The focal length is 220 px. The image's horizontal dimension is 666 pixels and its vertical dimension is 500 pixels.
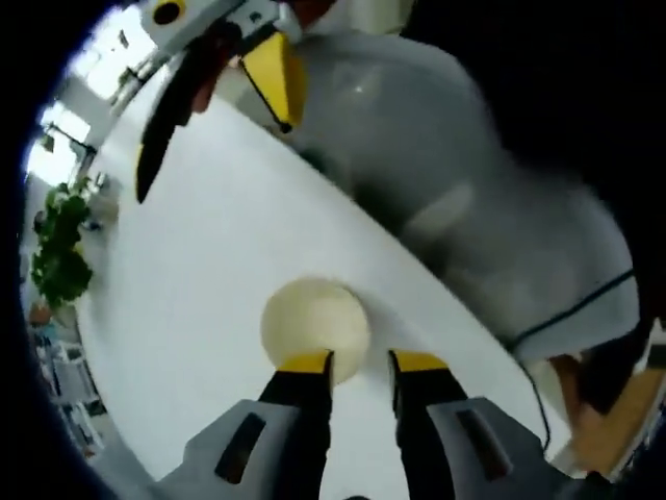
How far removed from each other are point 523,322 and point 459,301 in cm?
8.4

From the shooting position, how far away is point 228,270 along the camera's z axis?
252mm

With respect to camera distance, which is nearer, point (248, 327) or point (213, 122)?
point (248, 327)

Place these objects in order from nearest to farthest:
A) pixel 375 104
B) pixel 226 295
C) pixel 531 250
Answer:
1. pixel 531 250
2. pixel 375 104
3. pixel 226 295

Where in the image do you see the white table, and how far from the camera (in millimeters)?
[208, 259], 258 millimeters

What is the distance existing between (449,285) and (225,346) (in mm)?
291

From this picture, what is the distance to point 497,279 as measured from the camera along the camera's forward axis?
0.650ft

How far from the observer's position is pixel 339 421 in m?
0.21

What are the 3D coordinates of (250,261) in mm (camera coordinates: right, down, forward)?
(-131, 7, 251)

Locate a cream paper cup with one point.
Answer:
(315, 323)

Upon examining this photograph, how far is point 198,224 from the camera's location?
27.0 cm

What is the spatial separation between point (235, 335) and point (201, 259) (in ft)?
0.39

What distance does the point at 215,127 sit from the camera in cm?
30.5

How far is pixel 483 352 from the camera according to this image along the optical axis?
0.21 meters

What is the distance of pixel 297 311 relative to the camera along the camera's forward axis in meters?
0.13

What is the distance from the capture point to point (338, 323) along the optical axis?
12.7 centimetres

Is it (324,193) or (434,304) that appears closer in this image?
(434,304)

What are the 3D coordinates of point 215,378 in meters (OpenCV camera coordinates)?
(-0.197, 0.171, 0.228)

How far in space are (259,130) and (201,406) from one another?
0.45 metres

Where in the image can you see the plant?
[62,250]
